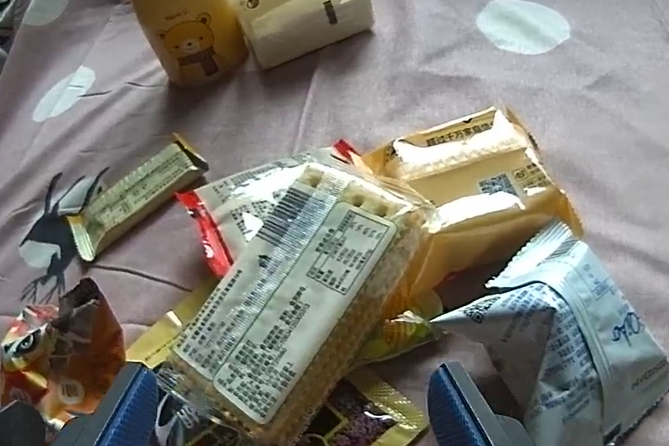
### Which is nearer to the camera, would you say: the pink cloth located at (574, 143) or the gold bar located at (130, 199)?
the pink cloth

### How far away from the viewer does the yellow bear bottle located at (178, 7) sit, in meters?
About 0.301 m from the camera.

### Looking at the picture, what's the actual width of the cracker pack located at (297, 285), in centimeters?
That'd be about 5.7 cm.

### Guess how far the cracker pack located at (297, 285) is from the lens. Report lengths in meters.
0.175 m.

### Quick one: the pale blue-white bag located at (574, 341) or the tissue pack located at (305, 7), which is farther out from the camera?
Farther: the tissue pack

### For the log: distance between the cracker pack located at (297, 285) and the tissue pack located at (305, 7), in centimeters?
Best guess: 21.4 cm.

